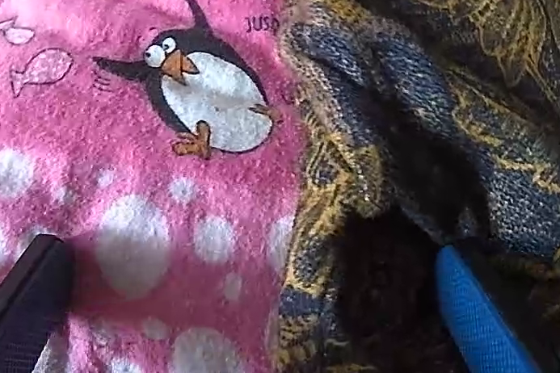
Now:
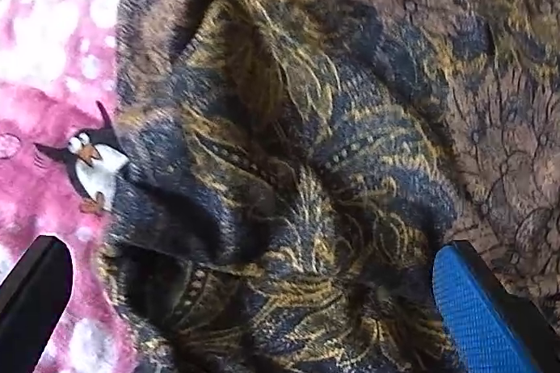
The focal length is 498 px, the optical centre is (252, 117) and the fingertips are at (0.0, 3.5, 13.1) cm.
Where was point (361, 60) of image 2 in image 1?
out of view
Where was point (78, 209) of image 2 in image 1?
[172, 150]
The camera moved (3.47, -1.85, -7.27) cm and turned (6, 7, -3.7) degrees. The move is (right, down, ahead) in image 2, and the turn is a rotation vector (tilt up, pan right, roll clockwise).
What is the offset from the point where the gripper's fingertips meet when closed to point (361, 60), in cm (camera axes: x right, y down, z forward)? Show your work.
Match in image 1: out of view, so can't triangulate
Estimated depth ≈ 23.7 cm
Right of the camera = (x - centre x) * depth / focal length = (361 - 252) * 23.7 / 498 = 5.2 cm
Down from the camera = (y - centre y) * depth / focal length = (60 - 117) * 23.7 / 498 = -2.7 cm
Offset = (right, down, depth) - fingertips = (5.2, -2.7, 23.7) - (0.0, 3.5, 13.1) = (5.2, -6.2, 10.6) cm
Between the fingers? no
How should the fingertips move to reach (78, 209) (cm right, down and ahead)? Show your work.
Match in image 1: (172, 150)
Lens distortion: too large to triangulate
Estimated depth ≈ 19.5 cm
Right of the camera ≈ -7.2 cm
Down from the camera ≈ 3.8 cm
Offset = (right, down, depth) - fingertips = (-7.2, 3.8, 19.5) - (0.0, 3.5, 13.1) = (-7.2, 0.3, 6.4) cm
Between the fingers? no
